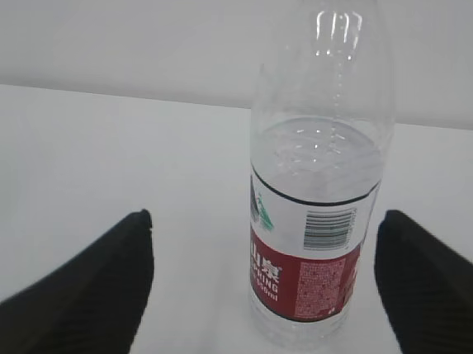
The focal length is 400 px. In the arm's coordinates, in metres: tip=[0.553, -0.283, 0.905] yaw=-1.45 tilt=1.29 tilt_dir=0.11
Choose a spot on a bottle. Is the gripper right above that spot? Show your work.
Bottle: pixel (321, 165)
Spot straight below the gripper: below the picture
Gap right in the picture: about 0.025 m
Gap up in the picture: about 0.043 m
Picture right, in the arm's axes = (cos(yaw), sin(yaw)) = (cos(-1.45), sin(-1.45)) = (0.121, -0.993)
Picture up, in the arm's axes = (-sin(yaw), cos(yaw)) = (0.993, 0.121)
Move = gap right * picture right + gap up * picture up = 0.025 * (0.121, -0.993) + 0.043 * (0.993, 0.121) = (0.046, -0.020) m
Goal = tip + move = (0.553, -0.283) + (0.046, -0.020) = (0.599, -0.303) m
Distance to move = sqrt(0.046^2 + (-0.020)^2) = 0.050 m
Lined up (within 0.02 m)? 0.050 >= 0.02, so no
